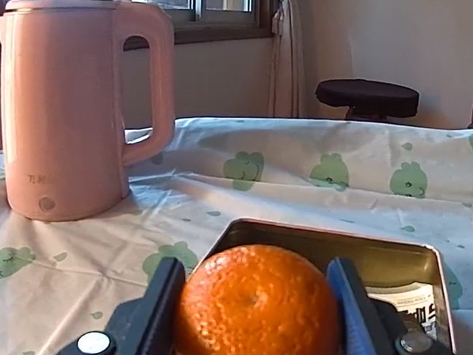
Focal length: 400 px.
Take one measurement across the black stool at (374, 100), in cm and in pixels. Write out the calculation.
Actual span ≈ 57.9 cm
Edge pixels: (316, 97), (419, 103)
Span in the image = √((419 − 316)² + (103 − 97)²) = 103 px
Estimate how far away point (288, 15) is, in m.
2.289
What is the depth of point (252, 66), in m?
2.256
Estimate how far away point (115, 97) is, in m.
0.376
